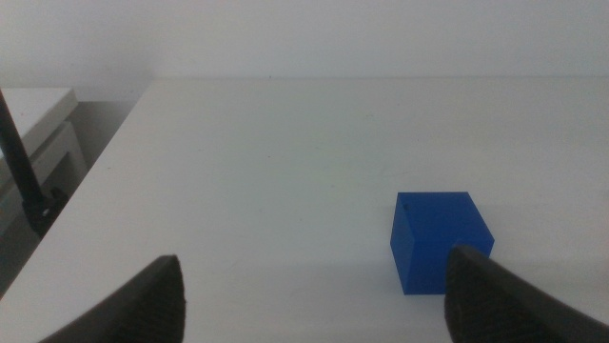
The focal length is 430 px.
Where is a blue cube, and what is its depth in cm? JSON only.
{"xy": [439, 223], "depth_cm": 27.9}
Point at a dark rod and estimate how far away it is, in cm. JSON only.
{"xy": [13, 151], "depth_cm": 41.7}
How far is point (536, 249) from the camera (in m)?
0.33
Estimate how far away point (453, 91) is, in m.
0.58
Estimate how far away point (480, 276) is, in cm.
9.8
